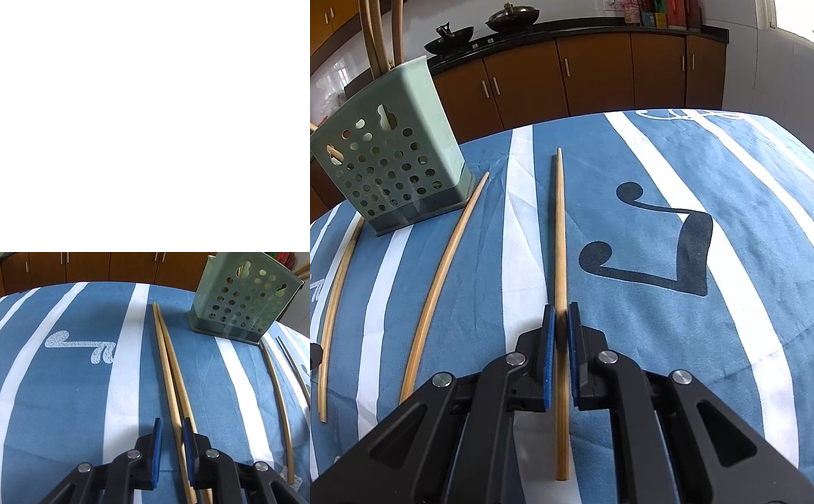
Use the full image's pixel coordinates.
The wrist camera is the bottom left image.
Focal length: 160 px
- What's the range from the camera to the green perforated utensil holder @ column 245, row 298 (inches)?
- 6.6 inches
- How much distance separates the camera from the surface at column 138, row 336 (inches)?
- 7.6 inches
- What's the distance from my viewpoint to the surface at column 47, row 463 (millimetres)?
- 94 millimetres
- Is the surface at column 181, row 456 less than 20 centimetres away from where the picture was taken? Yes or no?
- yes
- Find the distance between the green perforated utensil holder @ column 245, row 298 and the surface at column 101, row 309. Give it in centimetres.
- 20.5 centimetres
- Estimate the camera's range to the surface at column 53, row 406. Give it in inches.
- 4.9 inches
